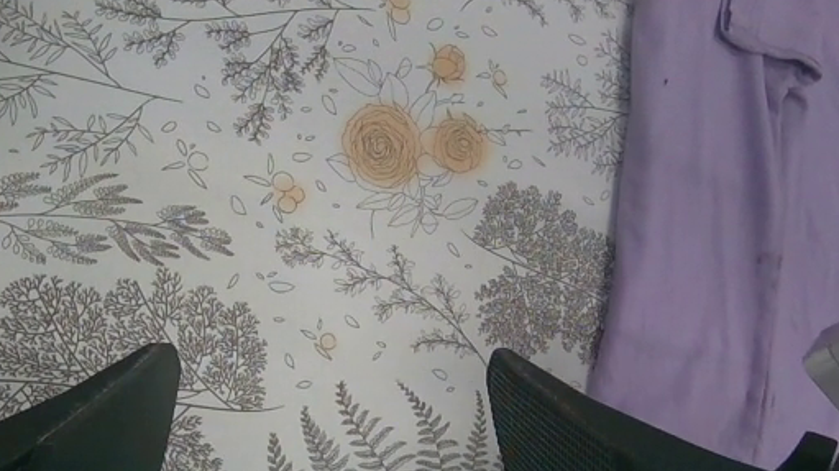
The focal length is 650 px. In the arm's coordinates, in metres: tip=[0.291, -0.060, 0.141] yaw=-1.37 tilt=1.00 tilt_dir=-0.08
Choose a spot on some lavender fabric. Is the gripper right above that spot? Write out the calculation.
Lavender fabric: at (746, 202)
Where the gripper would land: (211, 346)
Error right in the image: about 0.314 m
Error up in the image: about 0.082 m
Image right, in the arm's axes = (cos(yaw), sin(yaw)) = (cos(-1.37), sin(-1.37)) = (0.199, -0.980)
Image up, in the arm's axes = (-sin(yaw), cos(yaw)) = (0.980, 0.199)
Move = error right * image right + error up * image up = 0.314 * (0.199, -0.980) + 0.082 * (0.980, 0.199) = (0.143, -0.291) m
Target = tip + move = (0.291, -0.060) + (0.143, -0.291) = (0.434, -0.351) m
Length of the move = sqrt(0.143^2 + (-0.291)^2) = 0.324 m
Lined up (within 0.02 m)? 0.324 >= 0.02, so no
